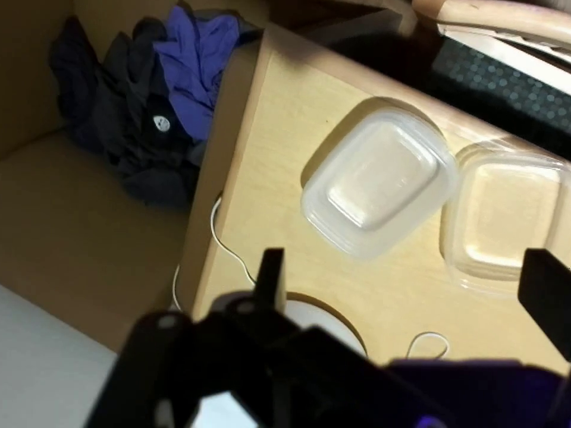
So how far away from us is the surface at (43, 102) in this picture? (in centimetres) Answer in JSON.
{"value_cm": 115.6}

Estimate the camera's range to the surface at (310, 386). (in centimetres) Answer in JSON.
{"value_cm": 8.5}

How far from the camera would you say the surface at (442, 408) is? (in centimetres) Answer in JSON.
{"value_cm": 7.2}

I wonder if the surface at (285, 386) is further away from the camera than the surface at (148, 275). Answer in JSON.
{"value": false}

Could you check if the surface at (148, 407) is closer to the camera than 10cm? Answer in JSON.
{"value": true}

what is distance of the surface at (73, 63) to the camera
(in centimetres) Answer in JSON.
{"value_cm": 108.1}

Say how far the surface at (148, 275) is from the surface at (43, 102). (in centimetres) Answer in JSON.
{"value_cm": 52.8}

